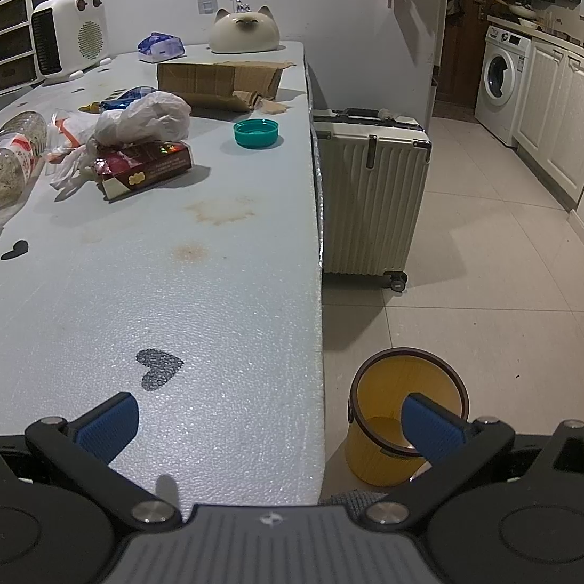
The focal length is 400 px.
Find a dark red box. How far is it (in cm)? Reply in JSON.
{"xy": [145, 167], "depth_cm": 33.7}
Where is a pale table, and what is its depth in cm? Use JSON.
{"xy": [68, 319], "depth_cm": 23.0}
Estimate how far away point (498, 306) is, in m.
1.24
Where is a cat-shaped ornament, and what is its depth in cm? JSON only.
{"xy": [245, 29], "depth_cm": 77.8}
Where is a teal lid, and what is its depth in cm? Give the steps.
Position in the image: (255, 133)
Opposite edges: (233, 133), (279, 133)
Apparent size = 279 − 233 = 46 px
Physical size ≈ 4.8 cm
Distance from the camera = focal length × physical size ÷ apparent size = 400 × 4.8 ÷ 46 = 41.7 cm
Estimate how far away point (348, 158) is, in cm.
98.8
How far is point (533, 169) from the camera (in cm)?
201.9
